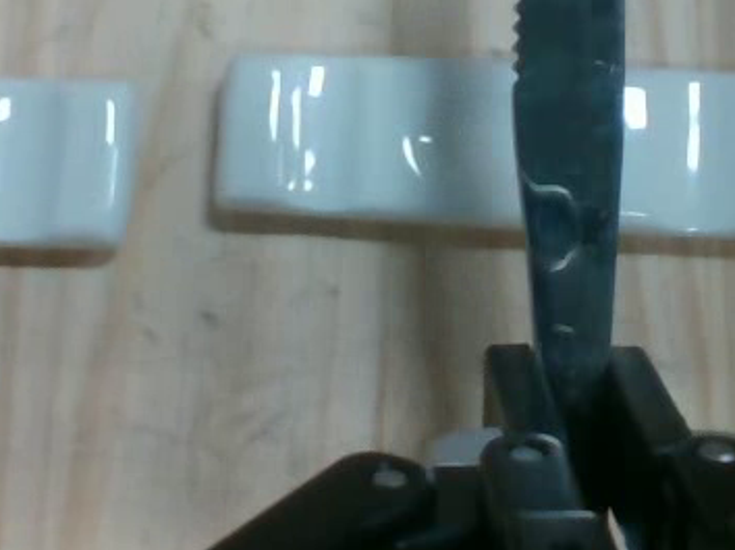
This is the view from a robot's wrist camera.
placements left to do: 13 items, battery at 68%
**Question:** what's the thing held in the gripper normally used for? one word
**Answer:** cutting

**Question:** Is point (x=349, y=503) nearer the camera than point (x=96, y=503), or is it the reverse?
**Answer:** Going with point (x=349, y=503).

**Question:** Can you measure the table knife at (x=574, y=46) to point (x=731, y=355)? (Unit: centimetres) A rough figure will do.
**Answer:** Best guess: 10 centimetres.

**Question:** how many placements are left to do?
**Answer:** there are 13 items left to place.

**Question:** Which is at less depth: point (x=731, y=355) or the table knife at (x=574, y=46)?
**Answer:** Pretty sure it's the table knife at (x=574, y=46).

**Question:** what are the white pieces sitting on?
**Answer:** a pale wooden surface

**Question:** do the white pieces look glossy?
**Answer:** yes, they have bright reflections on them.

